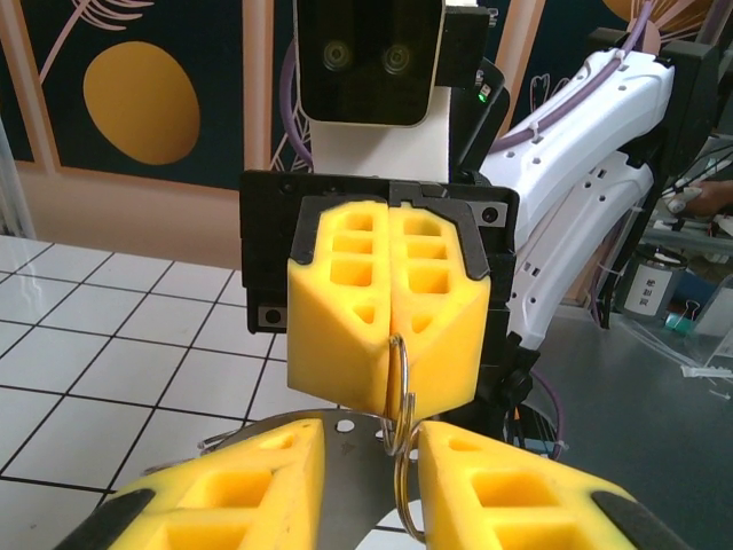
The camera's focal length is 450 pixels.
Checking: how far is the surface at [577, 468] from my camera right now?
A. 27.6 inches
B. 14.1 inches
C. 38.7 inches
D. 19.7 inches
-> D
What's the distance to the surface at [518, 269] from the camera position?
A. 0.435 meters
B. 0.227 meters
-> A
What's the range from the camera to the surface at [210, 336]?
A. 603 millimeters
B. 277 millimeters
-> A
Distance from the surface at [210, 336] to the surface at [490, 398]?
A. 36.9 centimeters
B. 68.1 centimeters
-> A
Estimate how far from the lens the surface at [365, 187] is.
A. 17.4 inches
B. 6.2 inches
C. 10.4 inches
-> B
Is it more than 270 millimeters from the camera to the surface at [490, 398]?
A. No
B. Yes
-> B
